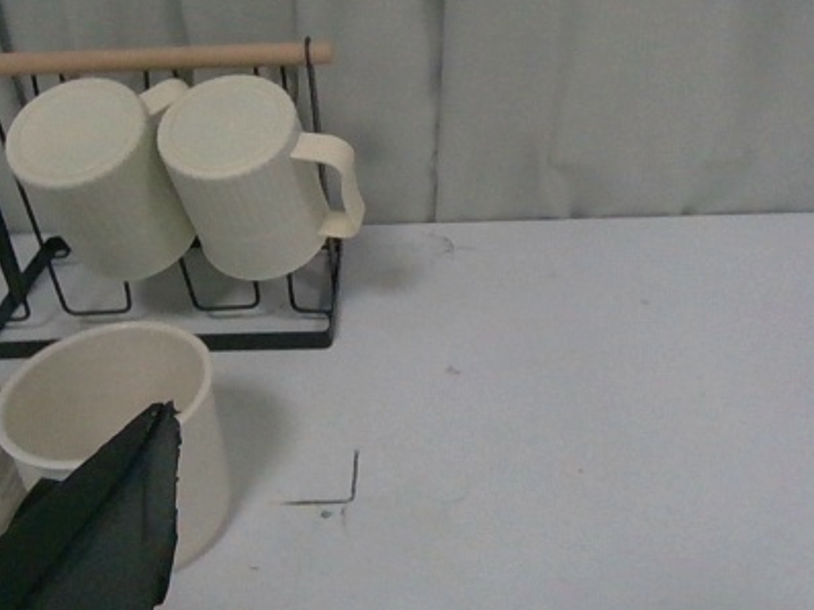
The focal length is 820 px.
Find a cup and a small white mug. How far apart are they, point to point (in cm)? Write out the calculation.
Cup: pixel (240, 158), depth ~ 41.9 cm
Small white mug: pixel (80, 144), depth ~ 42.6 cm
Offset across the image ~ 8.6 cm
Depth offset = 42.6 - 41.9 = 0.7 cm
Distance = sqrt(offset across the image**2 + depth offset**2) = sqrt(8.6**2 + 0.7**2) = 8.6 cm
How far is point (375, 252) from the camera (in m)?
0.620
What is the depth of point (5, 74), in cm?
48.8
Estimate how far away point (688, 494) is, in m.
0.414
